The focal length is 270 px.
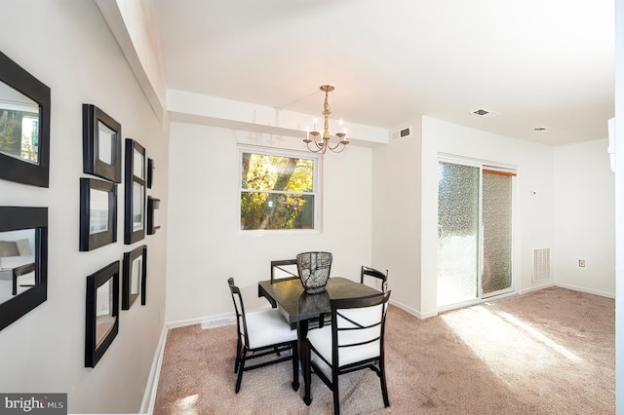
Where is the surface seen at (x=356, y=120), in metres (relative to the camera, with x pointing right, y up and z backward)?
(0.62, 1.22, -3.82)

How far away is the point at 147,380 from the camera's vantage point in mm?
2004

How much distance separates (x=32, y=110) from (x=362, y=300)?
1.67 m

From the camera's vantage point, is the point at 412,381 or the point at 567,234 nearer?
the point at 412,381

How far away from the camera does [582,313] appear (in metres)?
3.76

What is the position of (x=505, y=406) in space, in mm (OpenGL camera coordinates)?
(1389, -1431, -1968)

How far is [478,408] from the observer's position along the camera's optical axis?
194 centimetres

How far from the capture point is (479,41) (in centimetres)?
204

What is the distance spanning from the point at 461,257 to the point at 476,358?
5.70 feet

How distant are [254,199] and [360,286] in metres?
1.89

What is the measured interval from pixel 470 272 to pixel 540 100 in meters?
2.43

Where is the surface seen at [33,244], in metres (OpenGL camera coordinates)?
(-0.68, -0.09, -0.67)

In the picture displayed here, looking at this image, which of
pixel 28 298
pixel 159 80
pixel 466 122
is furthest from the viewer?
pixel 466 122

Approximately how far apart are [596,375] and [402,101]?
311 cm

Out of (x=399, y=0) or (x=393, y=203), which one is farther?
(x=393, y=203)

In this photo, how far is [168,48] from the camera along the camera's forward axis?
2166mm

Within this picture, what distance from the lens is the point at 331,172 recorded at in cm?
413

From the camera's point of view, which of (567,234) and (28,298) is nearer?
(28,298)

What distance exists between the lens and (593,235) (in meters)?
4.67

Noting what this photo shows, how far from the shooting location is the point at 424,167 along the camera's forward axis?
141 inches

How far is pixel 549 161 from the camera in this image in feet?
16.5

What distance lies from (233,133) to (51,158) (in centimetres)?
287

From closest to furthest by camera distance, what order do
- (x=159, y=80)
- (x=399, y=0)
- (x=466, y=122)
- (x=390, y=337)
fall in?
(x=399, y=0)
(x=159, y=80)
(x=390, y=337)
(x=466, y=122)
